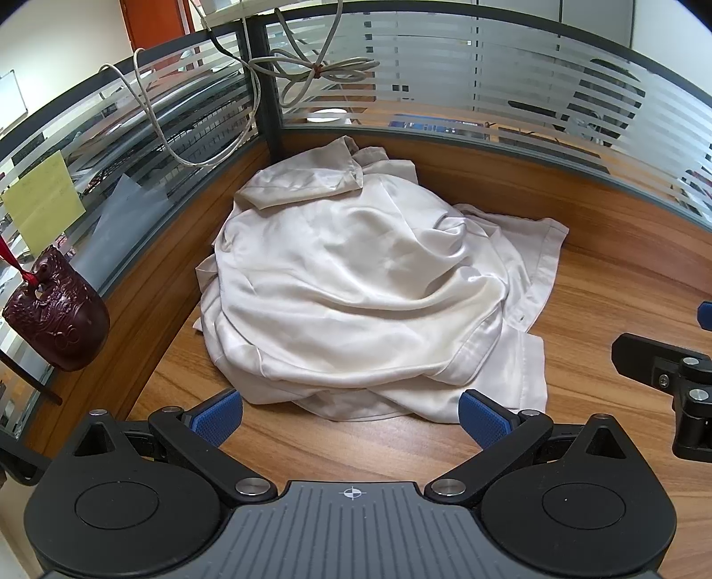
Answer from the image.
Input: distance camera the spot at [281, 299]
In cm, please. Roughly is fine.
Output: 37
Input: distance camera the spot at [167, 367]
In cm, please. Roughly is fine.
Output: 38
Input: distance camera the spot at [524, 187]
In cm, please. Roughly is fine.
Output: 42
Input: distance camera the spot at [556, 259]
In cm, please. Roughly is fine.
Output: 43
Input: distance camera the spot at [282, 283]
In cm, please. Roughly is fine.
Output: 37
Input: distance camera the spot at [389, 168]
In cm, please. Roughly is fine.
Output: 45
